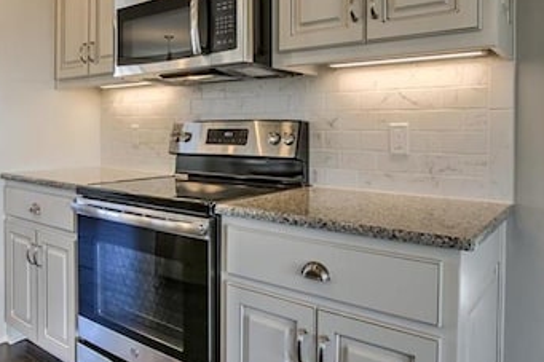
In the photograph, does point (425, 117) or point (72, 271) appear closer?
point (425, 117)

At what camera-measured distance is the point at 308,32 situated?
1.78 m

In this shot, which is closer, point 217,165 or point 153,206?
point 153,206

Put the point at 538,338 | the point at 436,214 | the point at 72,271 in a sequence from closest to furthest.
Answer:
the point at 436,214 < the point at 538,338 < the point at 72,271

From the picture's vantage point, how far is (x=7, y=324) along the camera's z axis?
8.69 feet

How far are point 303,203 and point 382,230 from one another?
1.34 ft

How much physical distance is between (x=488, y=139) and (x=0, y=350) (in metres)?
2.54

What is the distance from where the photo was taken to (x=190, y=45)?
1967 mm

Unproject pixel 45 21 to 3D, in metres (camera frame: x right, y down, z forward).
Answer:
(-1.31, -0.92, 2.71)

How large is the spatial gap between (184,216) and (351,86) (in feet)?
2.83

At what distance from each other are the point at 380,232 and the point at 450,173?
66cm

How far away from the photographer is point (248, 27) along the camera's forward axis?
1808 mm

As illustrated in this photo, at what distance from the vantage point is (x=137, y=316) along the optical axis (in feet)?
6.33

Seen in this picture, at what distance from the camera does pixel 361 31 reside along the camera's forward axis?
1.66 m

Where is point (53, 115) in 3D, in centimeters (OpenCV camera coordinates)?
(-129, -39, 282)

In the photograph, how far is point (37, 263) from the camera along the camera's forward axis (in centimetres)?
238

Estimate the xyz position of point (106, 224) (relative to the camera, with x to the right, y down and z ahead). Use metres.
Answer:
(-0.67, 0.17, 1.99)

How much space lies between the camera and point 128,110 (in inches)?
113

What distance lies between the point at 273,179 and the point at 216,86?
62 centimetres

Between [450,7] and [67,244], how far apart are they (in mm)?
1817

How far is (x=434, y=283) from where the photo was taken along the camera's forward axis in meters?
1.26

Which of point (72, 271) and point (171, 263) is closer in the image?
point (171, 263)

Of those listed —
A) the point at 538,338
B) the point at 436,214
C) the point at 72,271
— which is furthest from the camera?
the point at 72,271
